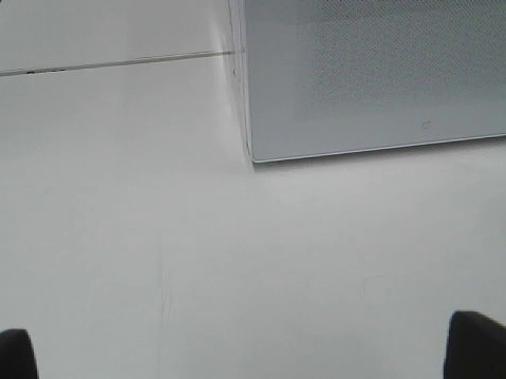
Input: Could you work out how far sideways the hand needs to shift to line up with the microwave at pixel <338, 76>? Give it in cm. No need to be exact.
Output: Maybe 9 cm right.
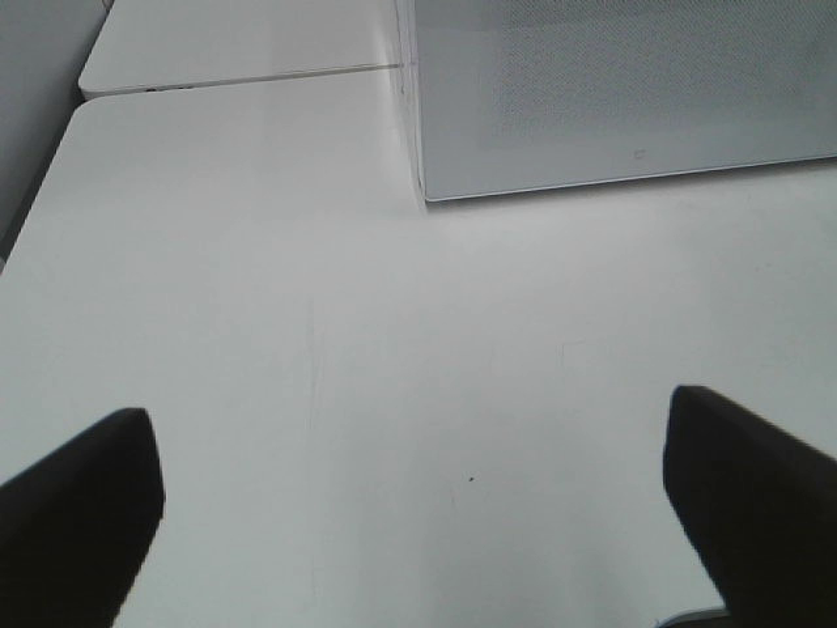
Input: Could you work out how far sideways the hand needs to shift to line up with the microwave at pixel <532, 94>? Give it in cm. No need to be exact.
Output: Maybe 9 cm right.
